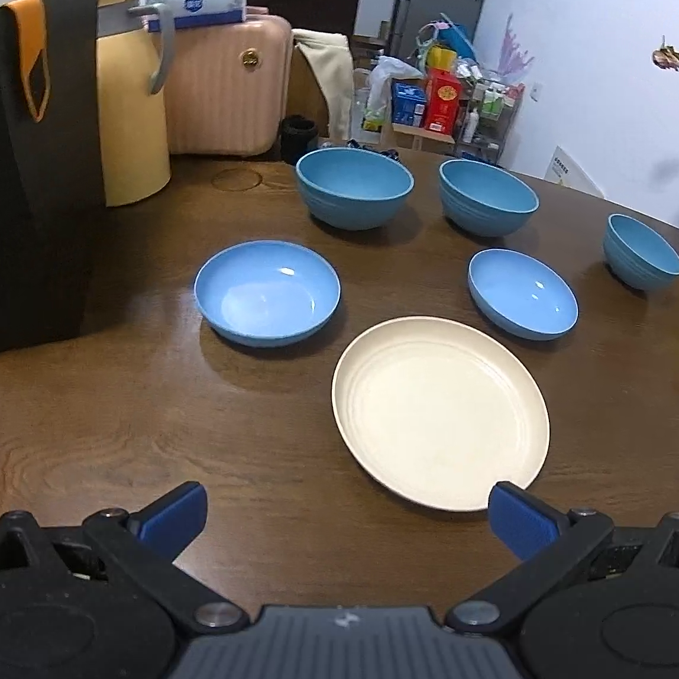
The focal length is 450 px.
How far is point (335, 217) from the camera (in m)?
0.515
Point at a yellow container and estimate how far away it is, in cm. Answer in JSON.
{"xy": [129, 110], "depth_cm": 44.6}
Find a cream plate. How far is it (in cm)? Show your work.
Pixel: (440, 411)
Edges: (334, 374), (547, 454)
Size in the image = sqrt((547 - 334)**2 + (454 - 374)**2) = 228 px
Physical size ~ 20.2 cm
Distance from the camera = focal length * physical size / size in the image = 450 * 20.2 / 228 = 39.9 cm
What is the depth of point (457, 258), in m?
0.564
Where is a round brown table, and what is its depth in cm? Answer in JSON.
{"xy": [115, 432], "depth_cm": 34.6}
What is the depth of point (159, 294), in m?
0.451
